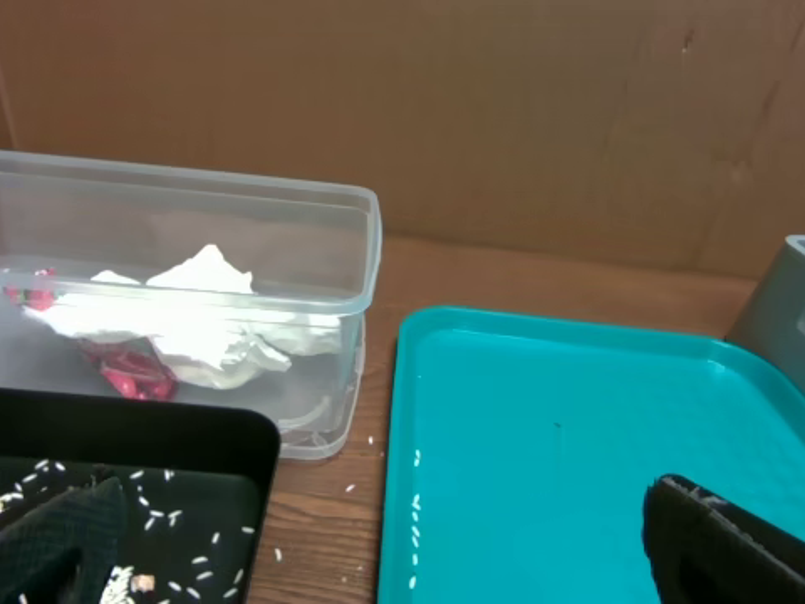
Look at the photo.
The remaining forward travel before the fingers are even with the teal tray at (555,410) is 9 inches.
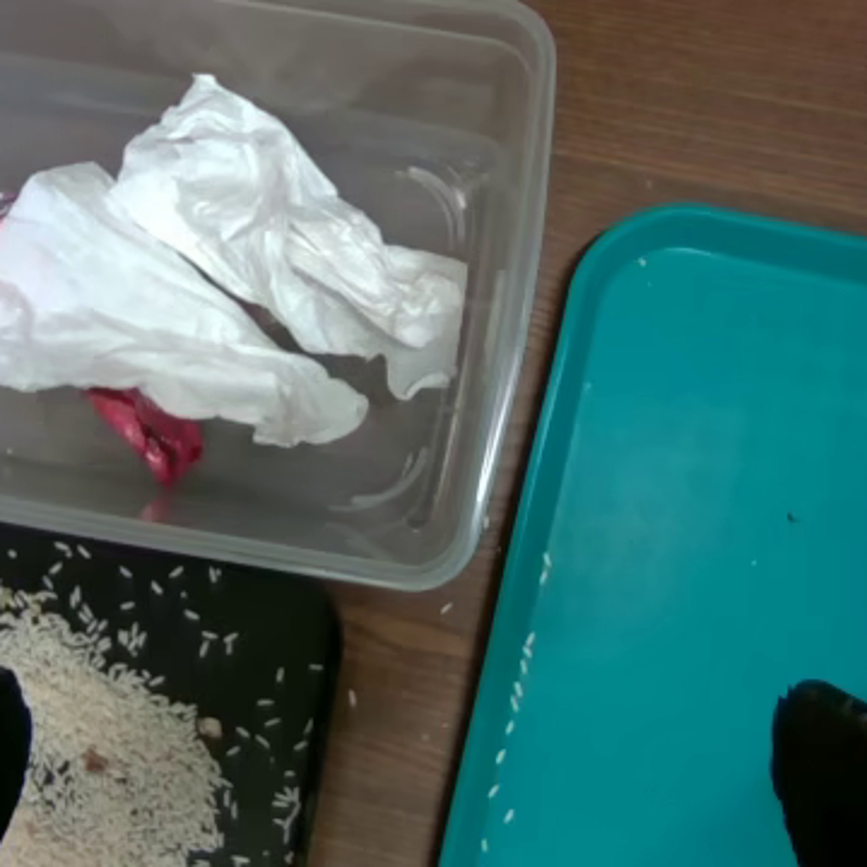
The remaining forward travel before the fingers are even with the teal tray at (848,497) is 8 inches.
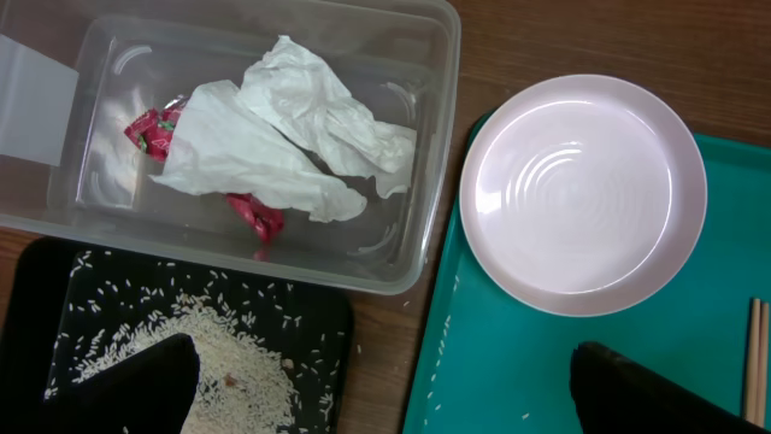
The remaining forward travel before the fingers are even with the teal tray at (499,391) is 6 inches.
